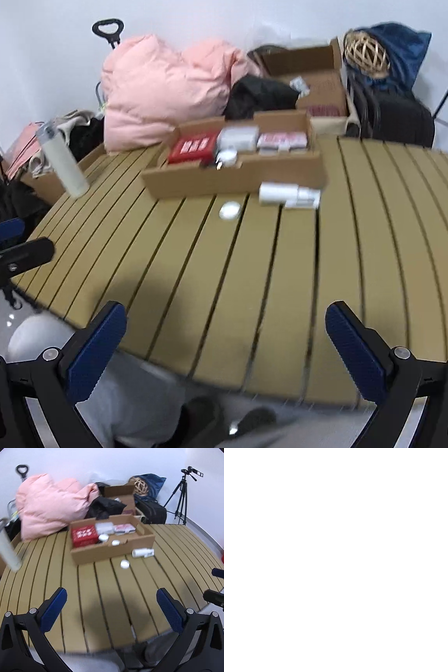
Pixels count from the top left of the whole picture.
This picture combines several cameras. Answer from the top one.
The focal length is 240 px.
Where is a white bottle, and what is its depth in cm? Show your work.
Position in the image: (287, 195)
Opposite edges: (289, 208), (290, 184)
Apparent size = √((290 - 289)² + (208 - 184)²) = 24 px
Real size ≈ 3.6 cm
Depth = focal length · real size / apparent size = 240 · 3.6 / 24 = 36.0 cm
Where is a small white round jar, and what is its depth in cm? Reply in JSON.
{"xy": [230, 211], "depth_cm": 36.9}
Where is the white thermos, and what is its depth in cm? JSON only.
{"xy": [64, 163], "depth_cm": 47.4}
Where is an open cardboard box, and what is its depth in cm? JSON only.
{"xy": [235, 177], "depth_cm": 37.1}
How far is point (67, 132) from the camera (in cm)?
70.3
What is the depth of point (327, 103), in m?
0.564
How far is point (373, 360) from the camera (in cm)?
6.2
